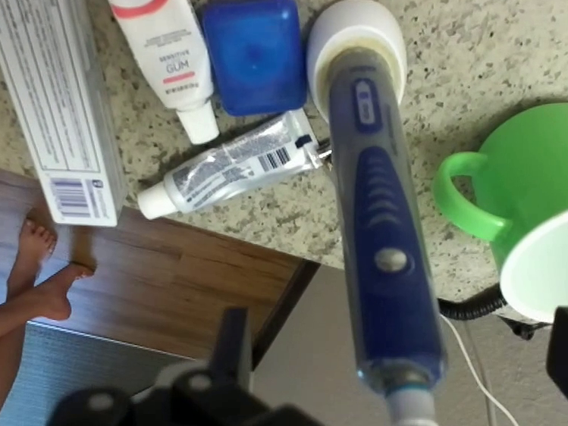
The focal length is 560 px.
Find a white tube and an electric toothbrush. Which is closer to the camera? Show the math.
White tube: at (168, 54), depth ≈ 25.5 cm
Electric toothbrush: at (383, 209), depth ≈ 17.0 cm
Compare the depths: 17.0 < 25.5
Closer: electric toothbrush
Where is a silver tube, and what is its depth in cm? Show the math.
Location: (236, 167)
Edge pixels: (138, 199), (313, 136)
Apparent span = √((313 − 138)² + (199 − 136)²) = 186 px
Actual span ≈ 10.1 cm
Depth = focal length × actual span / apparent span = 560 × 10.1 / 186 = 30.4 cm
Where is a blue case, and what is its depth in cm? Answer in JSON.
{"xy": [254, 54], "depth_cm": 24.6}
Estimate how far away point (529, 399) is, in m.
0.523
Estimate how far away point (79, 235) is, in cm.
161.4
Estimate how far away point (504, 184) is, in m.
0.256
